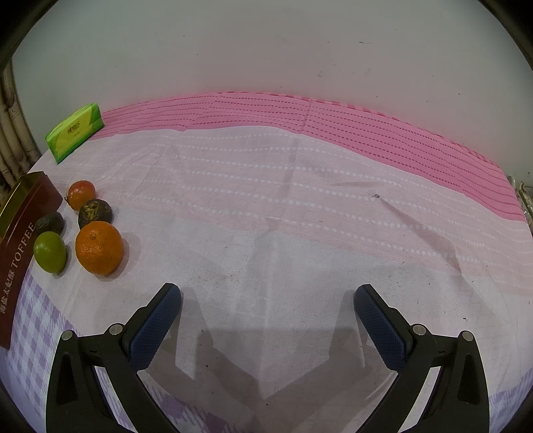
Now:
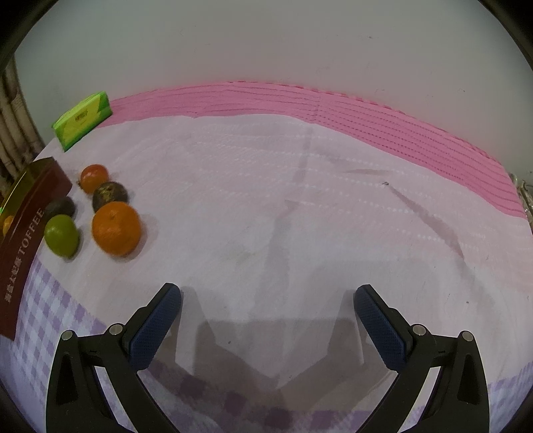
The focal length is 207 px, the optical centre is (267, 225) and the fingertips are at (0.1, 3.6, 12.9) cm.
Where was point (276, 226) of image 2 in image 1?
[257, 245]
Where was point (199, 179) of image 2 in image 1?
[183, 196]
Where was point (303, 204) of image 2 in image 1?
[287, 221]
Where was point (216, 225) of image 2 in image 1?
[197, 244]
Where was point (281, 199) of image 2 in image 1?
[264, 216]
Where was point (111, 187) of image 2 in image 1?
[96, 205]
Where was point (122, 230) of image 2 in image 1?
[103, 251]
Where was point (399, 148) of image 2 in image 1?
[392, 156]
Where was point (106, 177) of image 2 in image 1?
[93, 193]
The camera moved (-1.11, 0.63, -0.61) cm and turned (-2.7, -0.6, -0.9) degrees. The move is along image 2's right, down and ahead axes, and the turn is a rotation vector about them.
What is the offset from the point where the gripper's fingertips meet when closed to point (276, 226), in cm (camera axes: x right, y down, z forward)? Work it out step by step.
Match in image 1: (257, 245)
Lens distortion: small
Corrected for the turn = (257, 245) rotated by (2.7, 0.6, 0.9) degrees = (259, 235)
Parallax in x = 259 - 276 = -17 px
Pixels from centre = 259 - 267 = -8 px
Depth = (focal length · move right - pixels from centre · move ahead) / parallax = (207 · (-1.11) - (-8) · (-0.61)) / (-17) = (-229.77 - 4.88) / (-17) = -234.65 / (-17) = 13.8 cm
Right of the camera = (x - centre x) · depth / focal length = (276 - 267) · 13.8 / 207 = 0.6 cm
Down from the camera = (y - centre y) · depth / focal length = (226 - 225) · 13.8 / 207 = 0.1 cm
From the fingertips = (right, down, depth) - fingertips = (0.6, 0.1, 13.8) - (0.1, 3.6, 12.9) = (0.5, -3.5, 0.9) cm
Would the fingertips close on that exact spot? no
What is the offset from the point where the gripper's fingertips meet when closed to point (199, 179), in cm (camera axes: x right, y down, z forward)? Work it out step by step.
Match in image 1: (183, 196)
Lens distortion: too large to triangulate
Depth ≈ 16.5 cm
Right of the camera ≈ -5.7 cm
Down from the camera ≈ -3.8 cm
From the fingertips = (right, down, depth) - fingertips = (-5.7, -3.8, 16.5) - (0.1, 3.6, 12.9) = (-5.8, -7.4, 3.6) cm
Would the fingertips close on that exact spot? no
